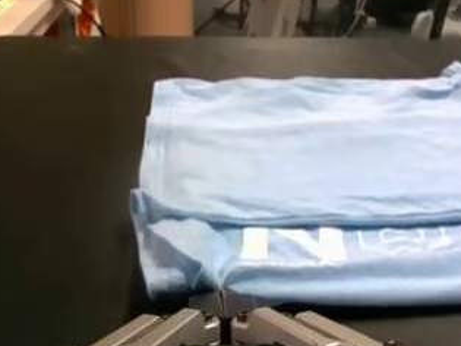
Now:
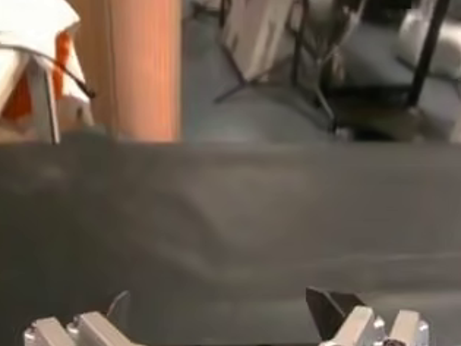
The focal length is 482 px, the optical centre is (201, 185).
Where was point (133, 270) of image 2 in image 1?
[127, 87]
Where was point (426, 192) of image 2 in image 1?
[347, 59]
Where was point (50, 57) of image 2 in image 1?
[78, 5]
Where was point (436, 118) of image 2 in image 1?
hidden
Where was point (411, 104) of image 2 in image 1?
hidden
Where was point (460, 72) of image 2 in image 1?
out of view
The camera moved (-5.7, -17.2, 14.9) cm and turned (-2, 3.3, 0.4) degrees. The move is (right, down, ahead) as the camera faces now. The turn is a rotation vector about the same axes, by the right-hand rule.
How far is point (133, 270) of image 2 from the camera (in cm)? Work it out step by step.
Match in image 1: (127, 87)
Lens distortion: small
Without the rotation = (127, 87) rotated by (2, -3.3, -0.4) degrees = (97, 69)
Parallax in y = 69 - 270 = -201 px
Pixels from centre = 69 - 185 = -116 px
Depth = (focal length * move down - pixels from centre * move ahead) / parallax = (482 * (-17.2) - (-116) * 14.9) / (-201) = (-8290.4 - (-1728.4)) / (-201) = -6562 / (-201) = 32.6 cm
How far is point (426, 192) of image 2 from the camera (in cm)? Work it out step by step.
Match in image 1: (347, 59)
Lens distortion: small
Without the rotation = (347, 59) rotated by (2, -3.3, -0.4) degrees = (318, 42)
Parallax in y = 42 - 192 = -150 px
Pixels from centre = 42 - 185 = -143 px
Depth = (focal length * move down - pixels from centre * move ahead) / parallax = (482 * (-17.2) - (-143) * 14.9) / (-150) = (-8290.4 - (-2130.7)) / (-150) = -6159.7 / (-150) = 41.1 cm
